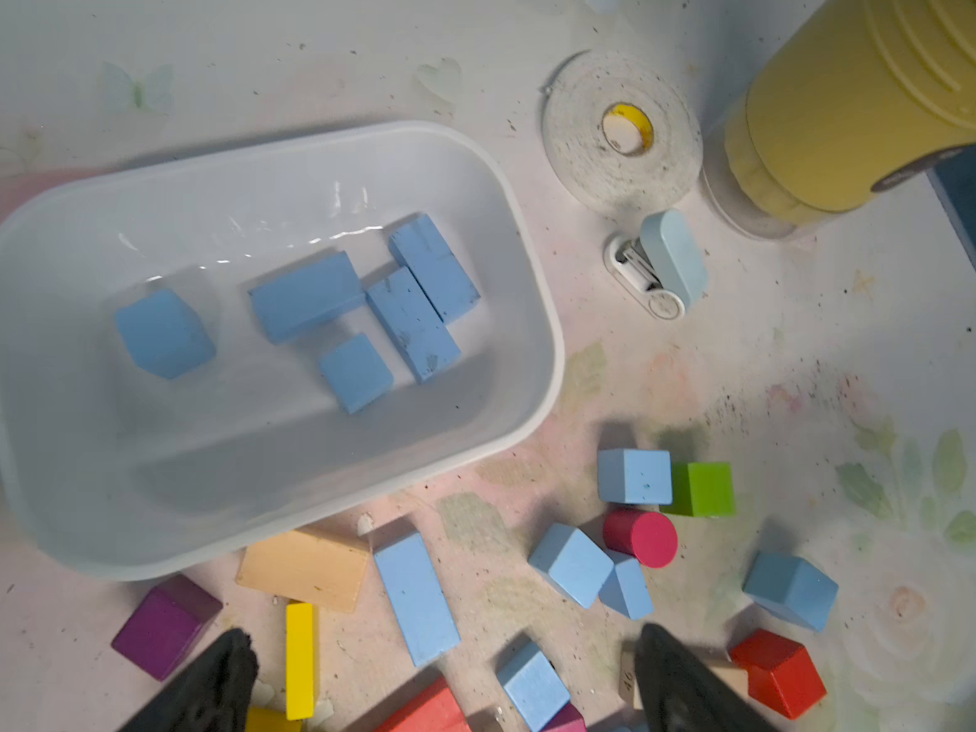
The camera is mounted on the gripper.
<question>Move the jaws to point at the blue block at 166,340: how far each way?
Options: 0.138 meters left, 0.016 meters up | 0.138 meters right, 0.016 meters up</question>
<answer>0.138 meters left, 0.016 meters up</answer>
<question>How far apart sideways are the gripper tips and the brick at 631,472, and in what direction?
Options: 0.111 meters right | 0.111 meters left</question>
<answer>0.111 meters right</answer>
<question>Advance the TCP 0.07 meters along its approach direction: would it remain short of the green cube?
Options: No | Yes</question>
<answer>Yes</answer>
